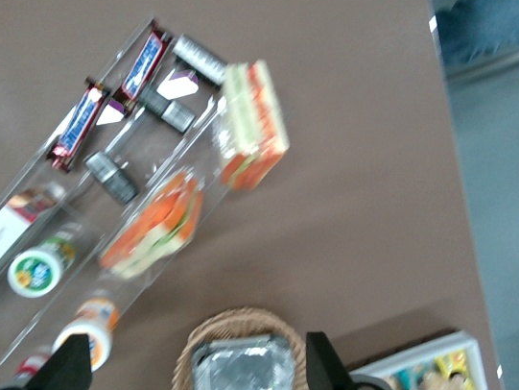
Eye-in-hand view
What's the span of the wedge along its longest direction?
5.7 inches
What's the camera depth reading for the wedge?
14.5 inches
